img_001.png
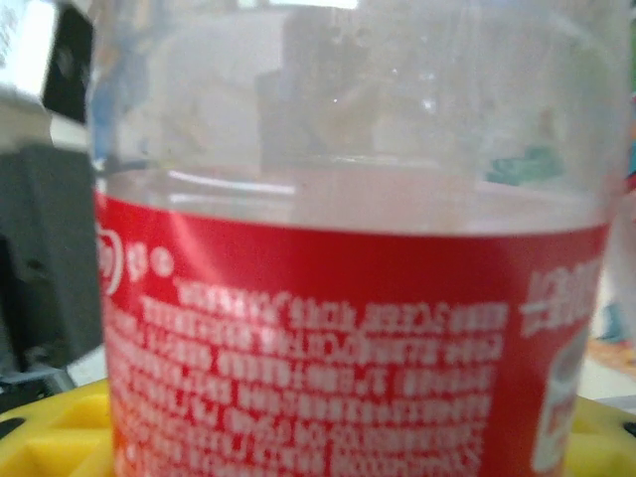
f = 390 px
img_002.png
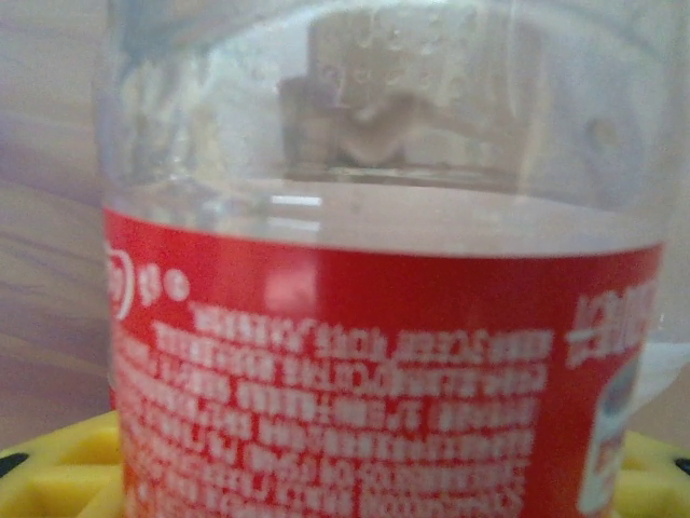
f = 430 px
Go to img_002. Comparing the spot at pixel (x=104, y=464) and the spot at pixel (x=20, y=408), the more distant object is the spot at pixel (x=20, y=408).
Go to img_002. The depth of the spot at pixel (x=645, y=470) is 60 mm.
